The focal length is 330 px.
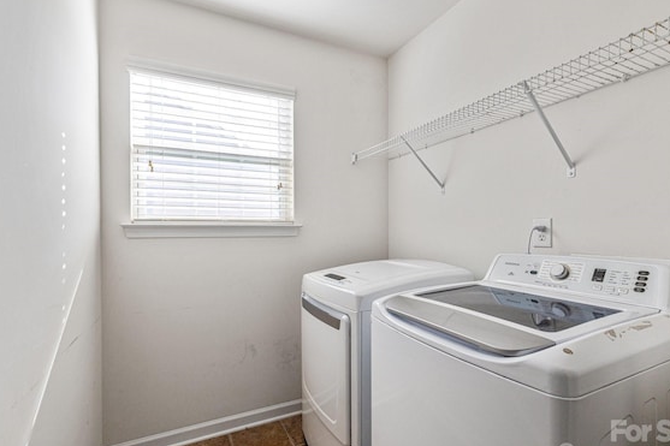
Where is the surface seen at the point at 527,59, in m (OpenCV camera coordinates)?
(0.88, -0.74, 1.48)

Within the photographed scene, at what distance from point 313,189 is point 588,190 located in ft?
5.03

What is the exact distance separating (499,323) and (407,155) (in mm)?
1659

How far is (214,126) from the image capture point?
6.74ft

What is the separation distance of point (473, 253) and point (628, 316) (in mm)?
934

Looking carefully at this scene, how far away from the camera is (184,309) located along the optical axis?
1937 mm

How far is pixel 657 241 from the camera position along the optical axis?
3.42ft

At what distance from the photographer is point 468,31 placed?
182 centimetres

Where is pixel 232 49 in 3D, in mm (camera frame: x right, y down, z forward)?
(-619, -1055, 2084)

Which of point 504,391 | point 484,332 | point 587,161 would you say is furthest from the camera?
point 587,161

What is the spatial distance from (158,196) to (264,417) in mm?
1500

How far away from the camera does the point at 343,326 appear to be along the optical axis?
1.36m

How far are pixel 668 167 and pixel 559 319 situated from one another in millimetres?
665

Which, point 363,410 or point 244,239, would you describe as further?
point 244,239

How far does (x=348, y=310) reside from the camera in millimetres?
1351

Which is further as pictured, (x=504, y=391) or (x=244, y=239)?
(x=244, y=239)

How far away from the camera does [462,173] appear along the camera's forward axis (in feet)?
6.01

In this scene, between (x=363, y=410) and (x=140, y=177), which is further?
(x=140, y=177)

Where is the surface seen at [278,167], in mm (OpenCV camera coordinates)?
(-368, -362, 2209)

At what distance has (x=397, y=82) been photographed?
2.45m

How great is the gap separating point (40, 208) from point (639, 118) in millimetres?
1956

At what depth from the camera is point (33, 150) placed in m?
1.00

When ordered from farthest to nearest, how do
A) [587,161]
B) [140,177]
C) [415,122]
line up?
[415,122] > [140,177] > [587,161]
